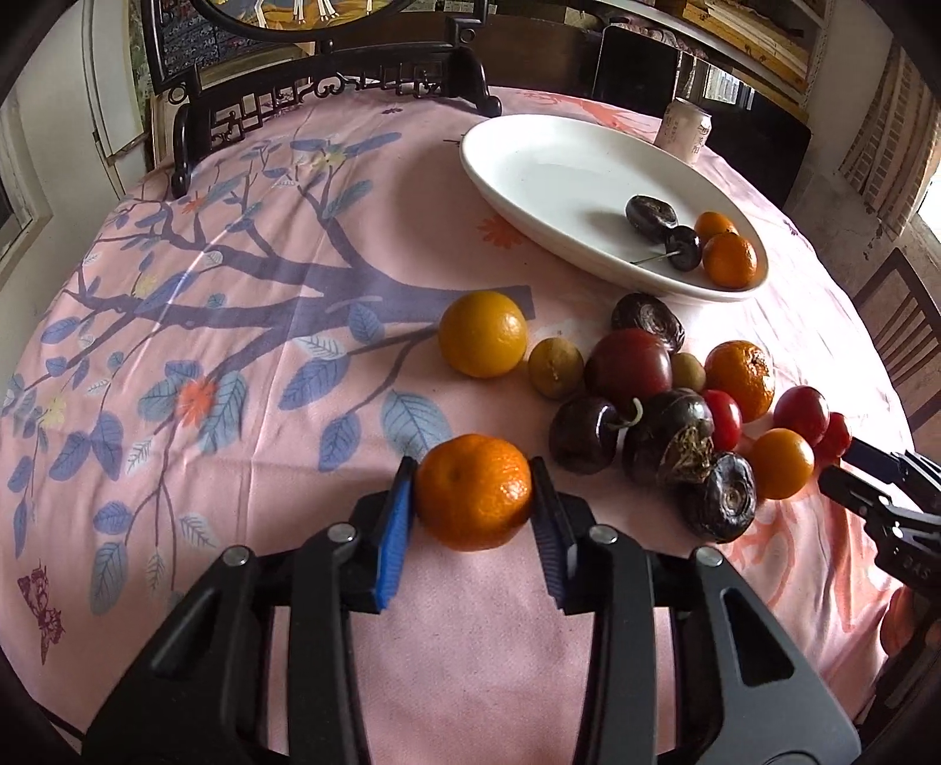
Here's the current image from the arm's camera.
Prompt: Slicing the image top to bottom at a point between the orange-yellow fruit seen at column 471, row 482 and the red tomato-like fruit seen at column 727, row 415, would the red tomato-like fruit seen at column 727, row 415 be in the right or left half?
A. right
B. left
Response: A

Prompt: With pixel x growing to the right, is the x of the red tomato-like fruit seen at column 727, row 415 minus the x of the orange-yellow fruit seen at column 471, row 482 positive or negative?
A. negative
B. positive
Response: B

